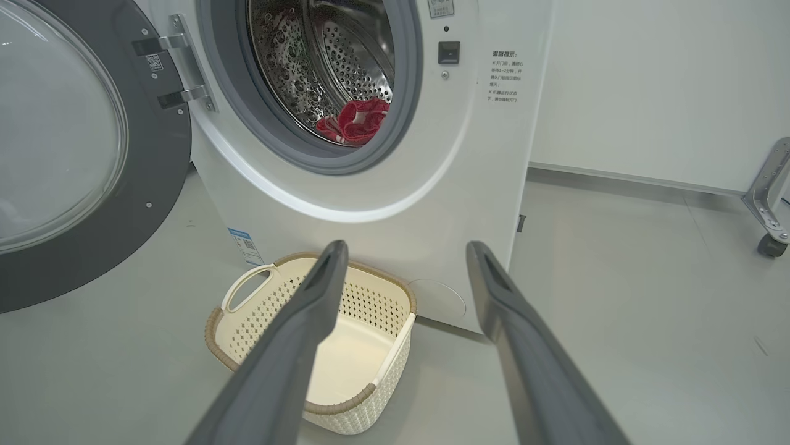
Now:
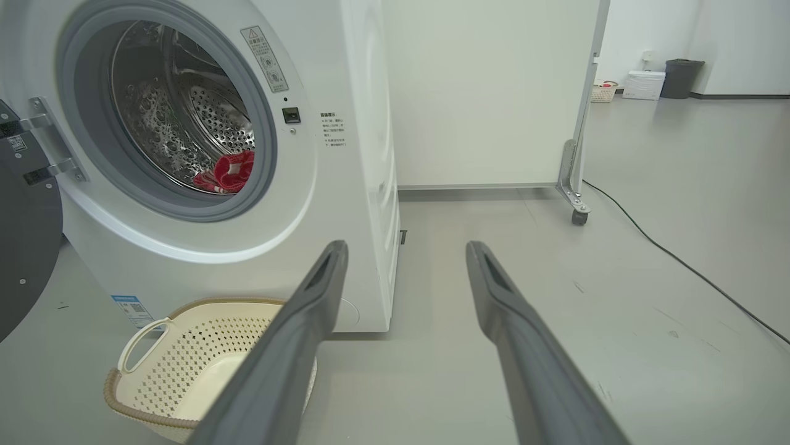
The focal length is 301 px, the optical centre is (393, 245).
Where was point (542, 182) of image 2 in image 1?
[723, 187]
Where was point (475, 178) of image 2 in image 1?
[629, 167]
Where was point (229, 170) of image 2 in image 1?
[355, 119]
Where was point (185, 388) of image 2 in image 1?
hidden
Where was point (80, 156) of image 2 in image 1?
[212, 84]
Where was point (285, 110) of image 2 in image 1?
[442, 44]
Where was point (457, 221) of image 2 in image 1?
[592, 217]
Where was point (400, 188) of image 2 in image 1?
[531, 164]
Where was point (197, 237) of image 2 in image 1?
[311, 189]
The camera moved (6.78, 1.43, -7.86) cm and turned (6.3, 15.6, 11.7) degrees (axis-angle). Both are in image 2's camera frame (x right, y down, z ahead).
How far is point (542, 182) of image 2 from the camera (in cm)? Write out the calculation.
Match in image 1: (723, 187)
Lens distortion: too large to triangulate
Depth by eye ≈ 98.8 cm
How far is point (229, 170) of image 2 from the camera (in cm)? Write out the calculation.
Match in image 1: (355, 119)
Lens distortion: small
Without the rotation = (355, 119) rotated by (-6.3, -15.6, -11.7) degrees = (247, 167)
Shift in x = 247 - 229 = 18 px
Pixels from centre = 247 - 393 = -146 px
Depth = (focal length × move right - pixels from centre × move ahead) / shift = (301 × 6.78 - (-146) × (-7.86)) / 18 = (2040.78 - 1147.56) / 18 = 893.22 / 18 = 49.6 cm
